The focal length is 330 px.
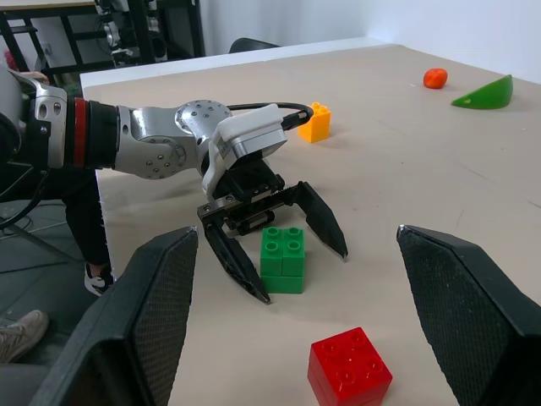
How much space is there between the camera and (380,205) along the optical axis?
327mm

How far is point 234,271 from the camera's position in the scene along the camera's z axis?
0.25m

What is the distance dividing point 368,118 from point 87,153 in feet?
1.27

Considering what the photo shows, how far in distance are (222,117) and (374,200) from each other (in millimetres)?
168

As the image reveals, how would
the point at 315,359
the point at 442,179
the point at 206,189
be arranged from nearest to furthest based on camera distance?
the point at 315,359 → the point at 206,189 → the point at 442,179

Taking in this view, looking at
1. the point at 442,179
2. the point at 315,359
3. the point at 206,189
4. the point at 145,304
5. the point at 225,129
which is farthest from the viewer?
the point at 442,179

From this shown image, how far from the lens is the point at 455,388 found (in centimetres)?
7.4

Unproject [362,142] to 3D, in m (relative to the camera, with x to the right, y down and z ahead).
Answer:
(0.122, -0.078, 0.442)

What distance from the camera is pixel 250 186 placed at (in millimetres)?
266

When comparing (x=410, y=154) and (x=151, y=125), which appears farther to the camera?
(x=410, y=154)

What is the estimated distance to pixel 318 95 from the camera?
1.931ft

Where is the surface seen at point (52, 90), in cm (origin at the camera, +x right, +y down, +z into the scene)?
(-16.6, -8.6, 25.5)

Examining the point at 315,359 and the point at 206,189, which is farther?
the point at 206,189

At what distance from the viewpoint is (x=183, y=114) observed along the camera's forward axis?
0.30m

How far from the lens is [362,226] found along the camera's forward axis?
30.3 centimetres

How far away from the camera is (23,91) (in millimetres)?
248

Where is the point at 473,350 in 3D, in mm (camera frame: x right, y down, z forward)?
(42, 30, 68)

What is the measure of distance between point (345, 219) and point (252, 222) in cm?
8.7

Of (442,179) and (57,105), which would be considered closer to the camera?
(57,105)

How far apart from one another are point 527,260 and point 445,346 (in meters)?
0.25

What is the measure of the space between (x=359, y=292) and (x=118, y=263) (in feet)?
0.62

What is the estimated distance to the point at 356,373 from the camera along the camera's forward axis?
16.3 cm

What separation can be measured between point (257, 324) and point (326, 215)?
0.350ft
